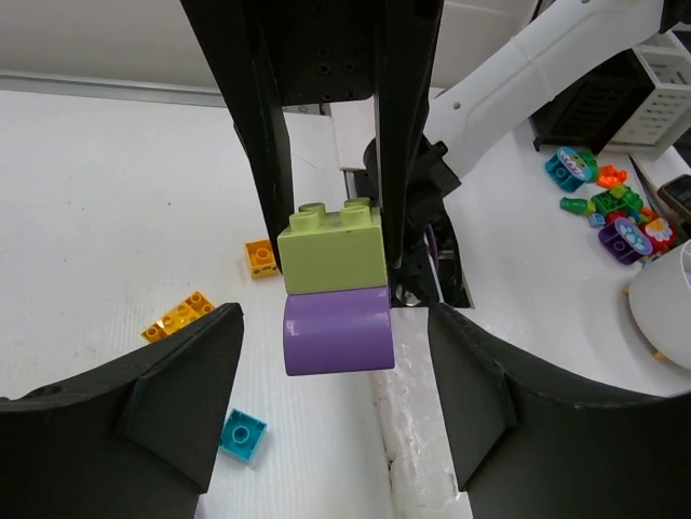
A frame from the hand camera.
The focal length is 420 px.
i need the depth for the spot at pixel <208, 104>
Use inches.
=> About 23.1in.
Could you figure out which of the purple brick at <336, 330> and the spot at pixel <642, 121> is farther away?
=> The spot at pixel <642, 121>.
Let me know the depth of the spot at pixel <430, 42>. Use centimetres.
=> About 11.9cm.
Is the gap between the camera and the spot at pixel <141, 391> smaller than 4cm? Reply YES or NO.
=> NO.
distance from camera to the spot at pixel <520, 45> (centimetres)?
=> About 34.6cm.
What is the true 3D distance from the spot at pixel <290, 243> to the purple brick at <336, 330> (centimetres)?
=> About 2.9cm.
